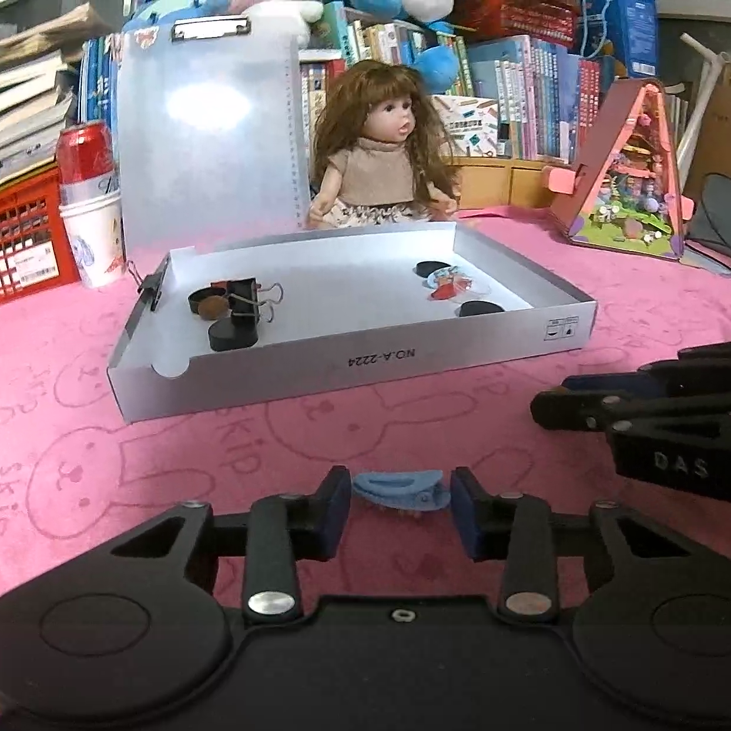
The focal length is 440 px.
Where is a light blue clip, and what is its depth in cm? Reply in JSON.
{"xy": [416, 492], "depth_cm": 16.0}
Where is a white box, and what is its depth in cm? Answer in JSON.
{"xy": [338, 290], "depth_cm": 35.6}
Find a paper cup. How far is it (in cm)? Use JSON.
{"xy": [93, 224], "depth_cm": 35.9}
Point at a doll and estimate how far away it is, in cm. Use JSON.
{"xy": [381, 168], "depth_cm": 48.8}
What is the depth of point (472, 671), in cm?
4.6
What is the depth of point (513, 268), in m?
0.36
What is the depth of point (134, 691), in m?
0.04
